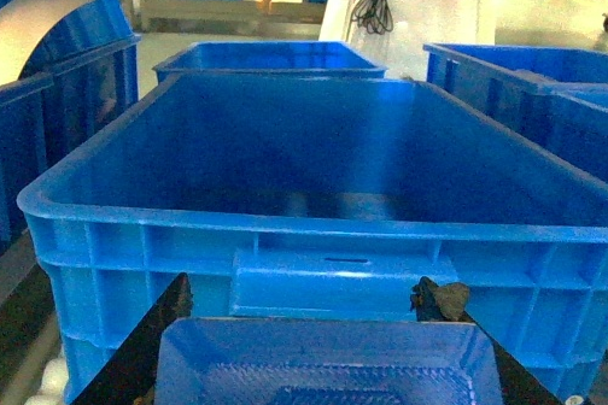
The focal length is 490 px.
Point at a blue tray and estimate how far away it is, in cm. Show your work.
Pixel: (251, 392)
Endpoints: (156, 392), (500, 392)
Apparent size = 500 - 156 = 344 px
Physical size ~ 4.4 cm
Distance = focal length * physical size / apparent size = 490 * 4.4 / 344 = 6.3 cm
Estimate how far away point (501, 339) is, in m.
0.252
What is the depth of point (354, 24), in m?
1.331
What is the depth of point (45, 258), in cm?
23.4
